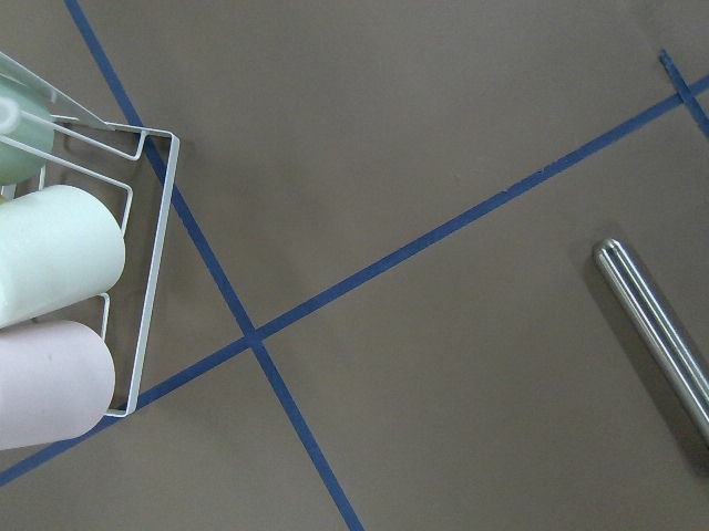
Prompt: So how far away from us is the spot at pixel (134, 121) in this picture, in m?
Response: 0.421 m

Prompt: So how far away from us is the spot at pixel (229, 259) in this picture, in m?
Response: 0.412 m

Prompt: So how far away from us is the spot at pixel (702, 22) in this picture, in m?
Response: 0.415 m

